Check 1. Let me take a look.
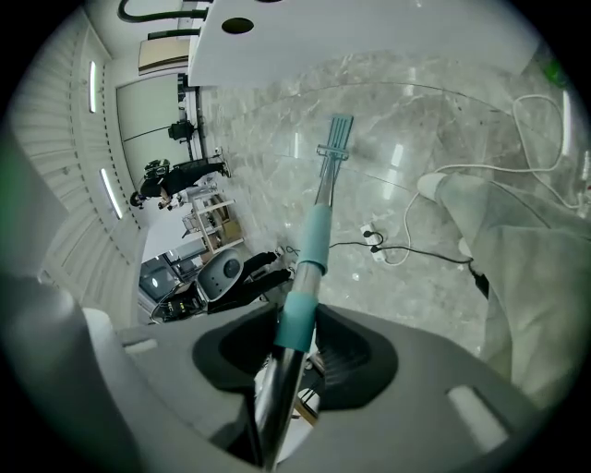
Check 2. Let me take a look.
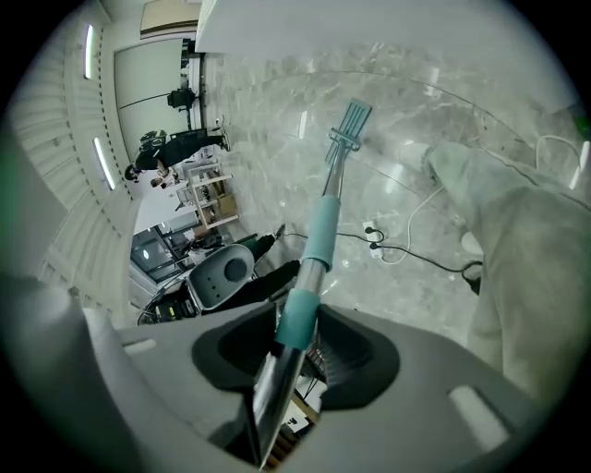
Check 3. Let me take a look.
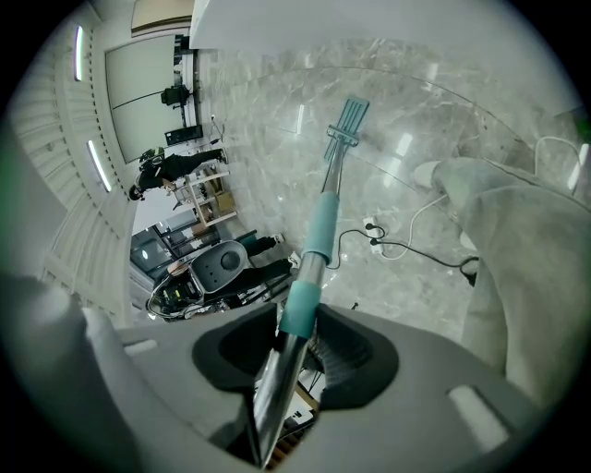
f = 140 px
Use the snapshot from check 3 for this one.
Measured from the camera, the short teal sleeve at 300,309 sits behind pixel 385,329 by 1.3 inches.
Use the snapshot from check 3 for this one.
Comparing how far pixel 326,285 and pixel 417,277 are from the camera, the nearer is pixel 417,277.
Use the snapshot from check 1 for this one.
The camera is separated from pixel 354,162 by 22.5 inches.
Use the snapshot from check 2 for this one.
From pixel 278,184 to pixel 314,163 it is 18.7 inches.
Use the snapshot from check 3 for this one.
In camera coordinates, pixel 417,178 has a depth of 16.2 inches.
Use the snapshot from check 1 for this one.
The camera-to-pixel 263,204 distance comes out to 58.2 inches.
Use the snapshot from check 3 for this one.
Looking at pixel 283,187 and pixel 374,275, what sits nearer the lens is pixel 374,275.
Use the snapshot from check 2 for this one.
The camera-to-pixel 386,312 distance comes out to 29.0 inches.
